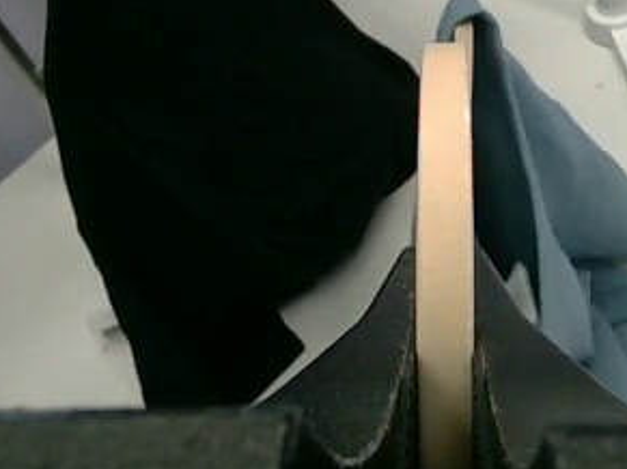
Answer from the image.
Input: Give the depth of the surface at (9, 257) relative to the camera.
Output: Roughly 84.0 cm.
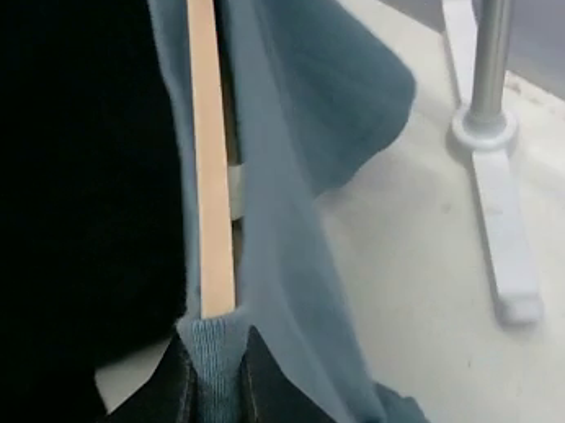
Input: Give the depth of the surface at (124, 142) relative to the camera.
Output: Roughly 51.0 cm.
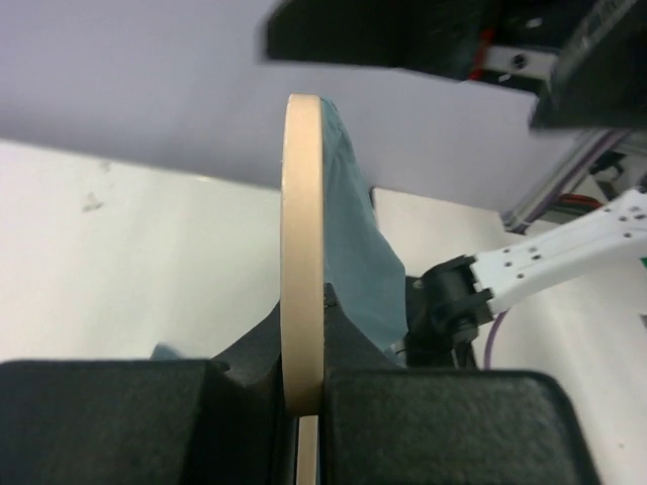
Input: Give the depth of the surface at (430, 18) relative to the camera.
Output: Roughly 17.6 cm.
